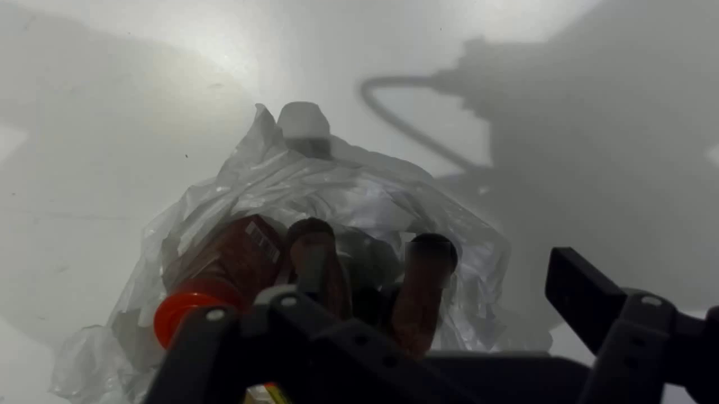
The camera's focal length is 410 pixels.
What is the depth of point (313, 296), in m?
0.124
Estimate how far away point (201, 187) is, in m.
0.284
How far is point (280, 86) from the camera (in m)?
0.274
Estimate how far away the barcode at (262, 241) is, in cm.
26.1
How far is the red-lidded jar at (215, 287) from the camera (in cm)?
24.7
